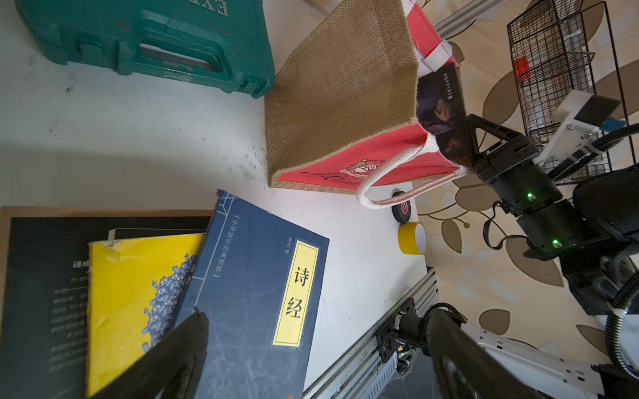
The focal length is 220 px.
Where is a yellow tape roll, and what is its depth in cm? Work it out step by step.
Pixel: (411, 234)
Edge pixels: (397, 238), (426, 238)
Size in pixels = 426 - 397 = 29 px
True size ≈ 8.7 cm
Distance from the camera = focal length · true size / size in pixels = 220 · 8.7 / 29 = 66.0 cm
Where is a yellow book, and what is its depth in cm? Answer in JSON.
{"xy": [140, 269], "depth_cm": 14.9}
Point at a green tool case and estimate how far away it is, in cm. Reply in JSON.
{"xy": [200, 42], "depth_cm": 27.6}
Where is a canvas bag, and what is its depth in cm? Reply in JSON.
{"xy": [349, 140], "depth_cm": 26.7}
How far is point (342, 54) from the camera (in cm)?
29.0
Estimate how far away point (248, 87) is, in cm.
32.6
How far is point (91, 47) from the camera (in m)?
0.21
